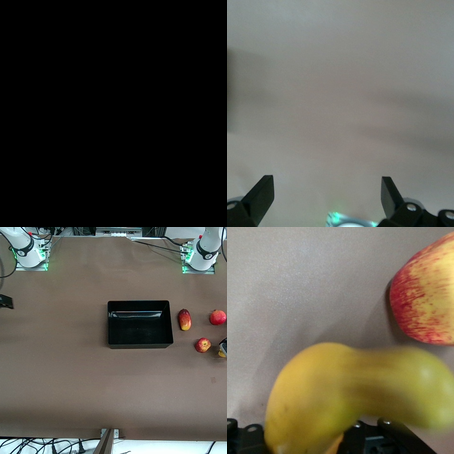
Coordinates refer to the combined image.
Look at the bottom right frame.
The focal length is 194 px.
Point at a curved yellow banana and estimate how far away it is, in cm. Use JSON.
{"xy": [358, 400], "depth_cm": 13.4}
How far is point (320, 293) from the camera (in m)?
0.140
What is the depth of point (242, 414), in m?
0.141
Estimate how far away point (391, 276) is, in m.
0.146
